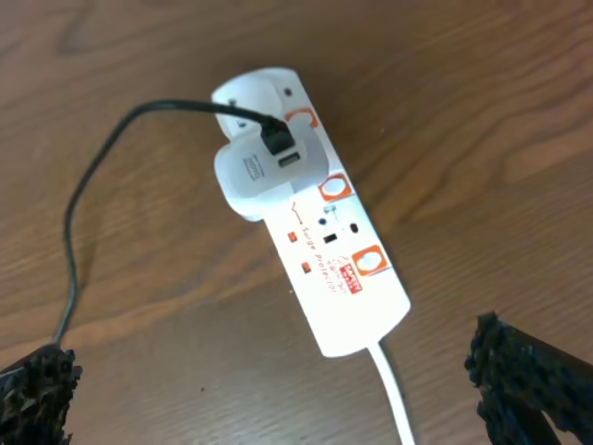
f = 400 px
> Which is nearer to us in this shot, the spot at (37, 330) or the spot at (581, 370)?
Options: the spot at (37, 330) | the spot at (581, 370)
the spot at (581, 370)
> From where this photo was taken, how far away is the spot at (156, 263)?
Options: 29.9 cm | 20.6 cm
29.9 cm
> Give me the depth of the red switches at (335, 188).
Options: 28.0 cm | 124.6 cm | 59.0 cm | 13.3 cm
28.0 cm
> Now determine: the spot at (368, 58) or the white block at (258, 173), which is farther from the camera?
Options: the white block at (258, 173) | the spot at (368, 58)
the spot at (368, 58)
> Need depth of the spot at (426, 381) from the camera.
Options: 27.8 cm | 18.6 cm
27.8 cm
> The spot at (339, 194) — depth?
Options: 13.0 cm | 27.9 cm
27.9 cm
